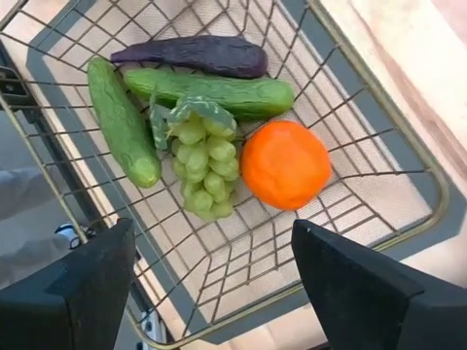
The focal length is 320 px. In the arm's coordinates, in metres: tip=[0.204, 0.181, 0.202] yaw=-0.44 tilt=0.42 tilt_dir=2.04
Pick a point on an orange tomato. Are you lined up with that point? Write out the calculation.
Orange tomato: at (285, 166)
Going straight down, the gripper lands at: (266, 182)
Gap right in the picture ≈ 0.014 m
Gap up in the picture ≈ 0.013 m
Picture right, in the arm's axes = (cos(yaw), sin(yaw)) = (cos(-0.44), sin(-0.44)) = (0.905, -0.426)
Picture up, in the arm's axes = (-sin(yaw), cos(yaw)) = (0.426, 0.905)
Move = gap right * picture right + gap up * picture up = 0.014 * (0.905, -0.426) + 0.013 * (0.426, 0.905) = (0.018, 0.006) m
Target = tip + move = (0.204, 0.181) + (0.018, 0.006) = (0.222, 0.187) m
Length of the move = sqrt(0.018^2 + 0.006^2) = 0.019 m
Lined up (within 0.02 m)? 0.019 < 0.02, so yes
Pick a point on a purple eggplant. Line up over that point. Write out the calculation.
Purple eggplant: at (191, 55)
Going straight down, the gripper lands at: (266, 182)
Gap right in the picture ≈ -0.074 m
Gap up in the picture ≈ 0.113 m
Picture right, in the arm's axes = (cos(yaw), sin(yaw)) = (cos(-0.44), sin(-0.44)) = (0.905, -0.426)
Picture up, in the arm's axes = (-sin(yaw), cos(yaw)) = (0.426, 0.905)
Move = gap right * picture right + gap up * picture up = -0.074 * (0.905, -0.426) + 0.113 * (0.426, 0.905) = (-0.019, 0.134) m
Target = tip + move = (0.204, 0.181) + (-0.019, 0.134) = (0.185, 0.315) m
Length of the move = sqrt((-0.019)^2 + 0.134^2) = 0.135 m
Already lined up (within 0.02 m)? 0.135 >= 0.02, so no
